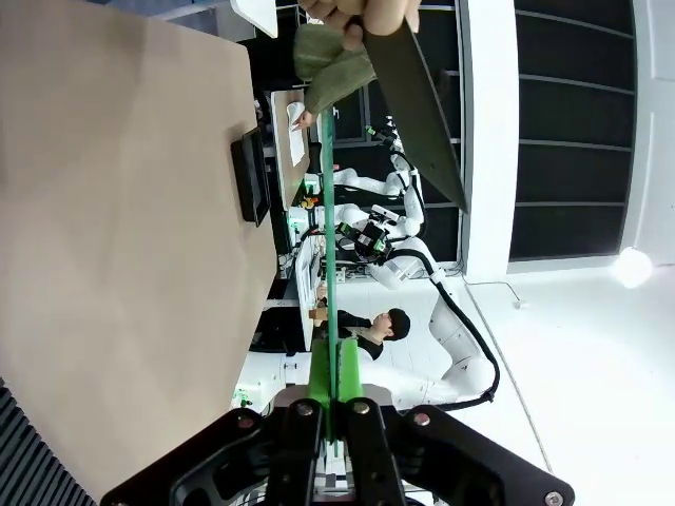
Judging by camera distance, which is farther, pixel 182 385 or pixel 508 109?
pixel 508 109

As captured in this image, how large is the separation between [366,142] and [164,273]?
445.9cm

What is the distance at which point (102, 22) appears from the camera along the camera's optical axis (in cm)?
27.2

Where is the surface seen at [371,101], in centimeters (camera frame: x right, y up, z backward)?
(42.4, 190.2, -435.5)

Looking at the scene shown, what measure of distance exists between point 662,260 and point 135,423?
579.1 centimetres

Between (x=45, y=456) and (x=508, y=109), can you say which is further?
(x=508, y=109)

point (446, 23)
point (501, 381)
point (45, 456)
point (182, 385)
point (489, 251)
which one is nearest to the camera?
point (45, 456)

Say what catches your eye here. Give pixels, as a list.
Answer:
- PCB (328, 265)

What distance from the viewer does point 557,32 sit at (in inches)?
140.54

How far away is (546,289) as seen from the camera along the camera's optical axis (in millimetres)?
4573

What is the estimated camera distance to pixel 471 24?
3551 millimetres

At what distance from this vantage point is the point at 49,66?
21.2 centimetres

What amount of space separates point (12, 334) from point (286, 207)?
67.52 inches

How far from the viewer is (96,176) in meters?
0.29

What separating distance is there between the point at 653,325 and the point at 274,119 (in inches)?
188.81

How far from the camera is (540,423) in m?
2.80

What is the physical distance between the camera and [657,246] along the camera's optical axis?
3909 mm

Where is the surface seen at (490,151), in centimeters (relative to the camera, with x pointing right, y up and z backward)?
(186.5, 130.1, -425.0)
